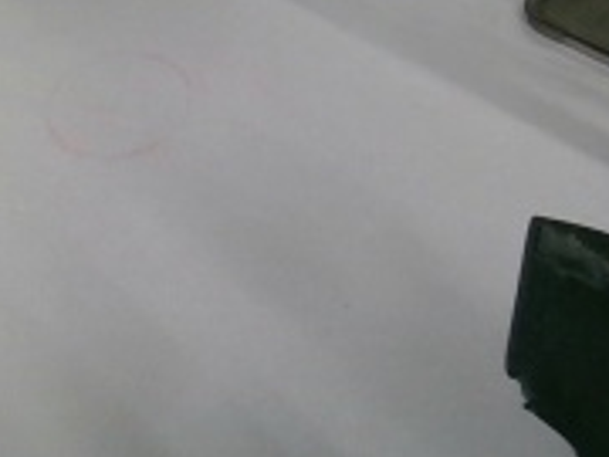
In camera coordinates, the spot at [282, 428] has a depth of 5 inches.
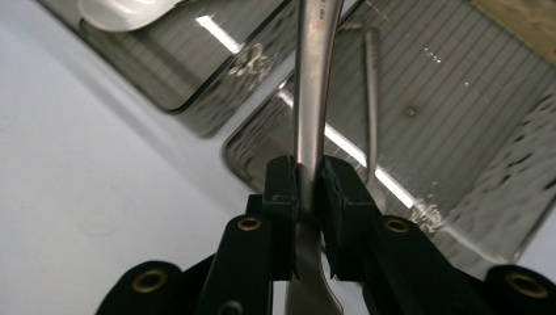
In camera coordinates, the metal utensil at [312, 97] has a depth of 4 inches.
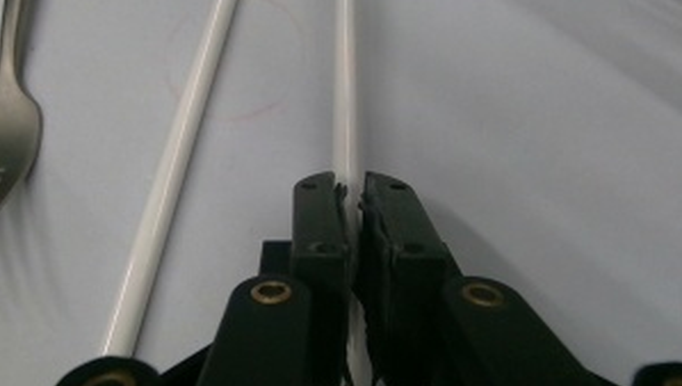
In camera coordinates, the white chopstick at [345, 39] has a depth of 5 inches.
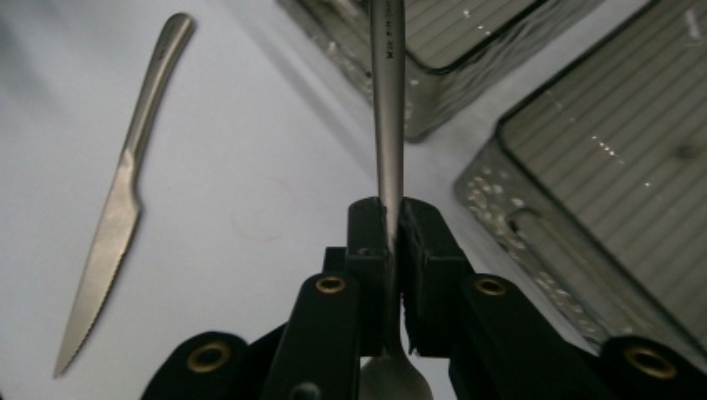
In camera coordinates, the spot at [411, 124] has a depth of 8 inches.
